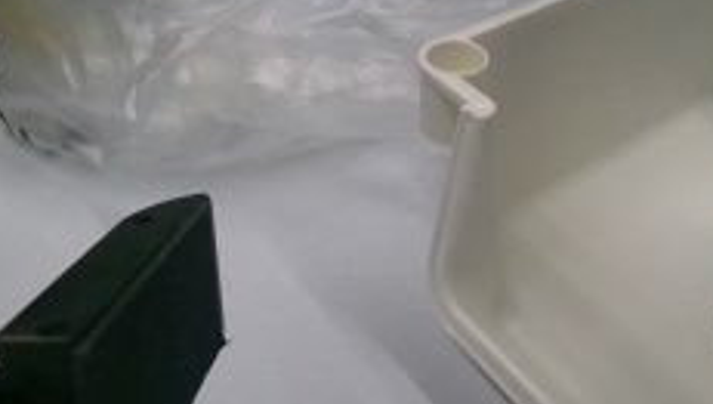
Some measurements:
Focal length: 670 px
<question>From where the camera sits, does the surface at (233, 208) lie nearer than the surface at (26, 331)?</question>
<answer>No.</answer>
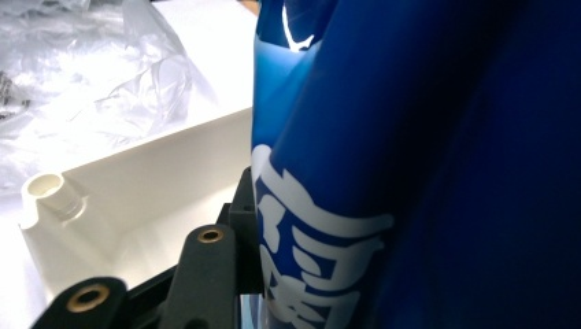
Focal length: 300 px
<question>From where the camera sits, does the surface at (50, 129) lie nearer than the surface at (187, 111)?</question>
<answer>Yes.</answer>
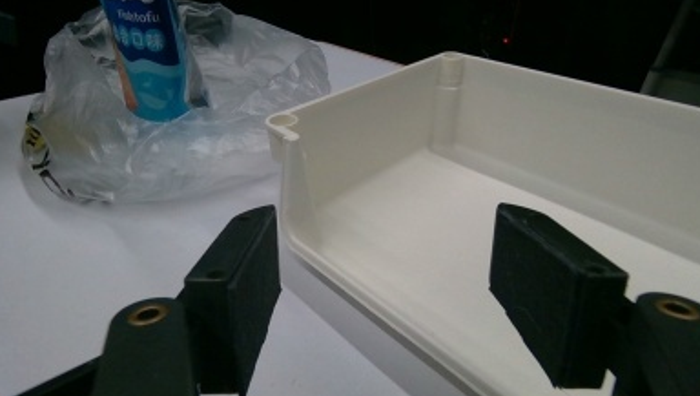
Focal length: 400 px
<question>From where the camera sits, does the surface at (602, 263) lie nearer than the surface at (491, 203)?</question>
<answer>Yes.</answer>
